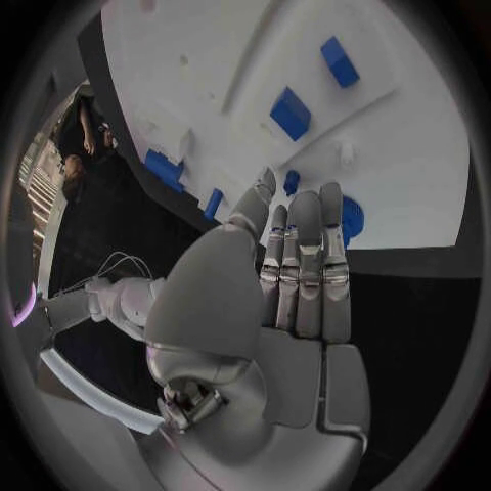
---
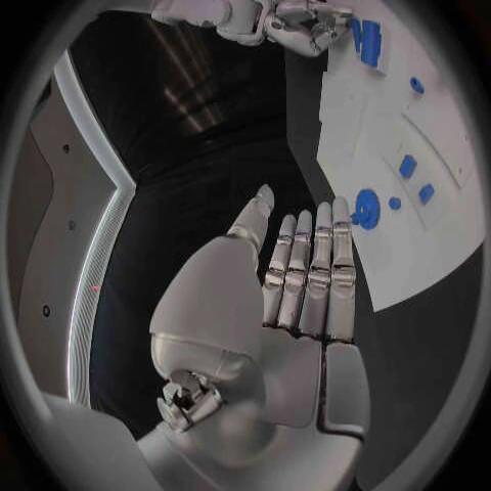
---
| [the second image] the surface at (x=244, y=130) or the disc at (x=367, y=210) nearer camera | the disc at (x=367, y=210) |
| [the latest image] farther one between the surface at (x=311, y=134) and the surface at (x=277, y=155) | the surface at (x=277, y=155) |
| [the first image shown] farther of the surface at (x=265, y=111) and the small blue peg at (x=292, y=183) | the small blue peg at (x=292, y=183) |
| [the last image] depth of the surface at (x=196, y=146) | 50.6 inches |
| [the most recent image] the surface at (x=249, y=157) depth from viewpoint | 44.0 inches |
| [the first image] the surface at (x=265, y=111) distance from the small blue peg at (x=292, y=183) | 2.1 inches |
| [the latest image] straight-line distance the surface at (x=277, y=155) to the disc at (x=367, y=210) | 42.6 inches |
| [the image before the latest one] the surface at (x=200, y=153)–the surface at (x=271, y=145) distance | 3.6 inches |
